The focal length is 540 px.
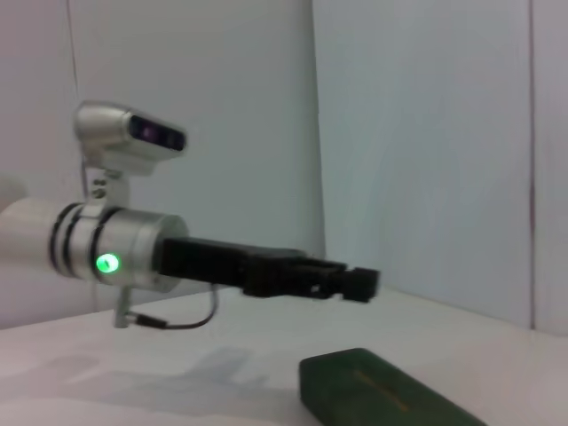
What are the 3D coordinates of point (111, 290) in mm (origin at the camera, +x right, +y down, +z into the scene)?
(-237, 101, 717)

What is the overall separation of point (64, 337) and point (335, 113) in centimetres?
46.8

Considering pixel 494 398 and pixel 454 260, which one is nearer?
pixel 494 398

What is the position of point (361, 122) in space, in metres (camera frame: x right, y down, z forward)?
(0.099, -0.128, 0.745)

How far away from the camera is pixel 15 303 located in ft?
2.17

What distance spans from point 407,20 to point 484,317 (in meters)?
0.36

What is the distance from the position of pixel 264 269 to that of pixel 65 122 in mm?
435

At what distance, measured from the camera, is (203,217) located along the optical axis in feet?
2.53

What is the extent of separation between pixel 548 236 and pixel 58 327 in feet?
1.78

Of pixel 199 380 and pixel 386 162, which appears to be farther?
pixel 386 162

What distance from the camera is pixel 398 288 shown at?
71.4cm

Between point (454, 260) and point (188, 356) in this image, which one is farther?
point (454, 260)

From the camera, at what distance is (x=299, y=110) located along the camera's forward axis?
2.729ft

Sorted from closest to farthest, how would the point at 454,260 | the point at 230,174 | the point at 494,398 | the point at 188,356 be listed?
1. the point at 494,398
2. the point at 188,356
3. the point at 454,260
4. the point at 230,174

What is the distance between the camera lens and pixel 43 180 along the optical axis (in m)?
0.66

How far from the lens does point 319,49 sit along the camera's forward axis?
31.72 inches

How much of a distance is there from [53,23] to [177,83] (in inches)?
6.40

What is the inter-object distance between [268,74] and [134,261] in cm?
50.5

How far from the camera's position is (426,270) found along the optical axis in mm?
671

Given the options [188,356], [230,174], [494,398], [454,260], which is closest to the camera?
[494,398]

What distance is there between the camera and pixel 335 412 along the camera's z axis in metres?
0.36

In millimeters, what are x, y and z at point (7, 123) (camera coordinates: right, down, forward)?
(-328, -105, 630)

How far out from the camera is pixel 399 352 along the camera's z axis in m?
0.48
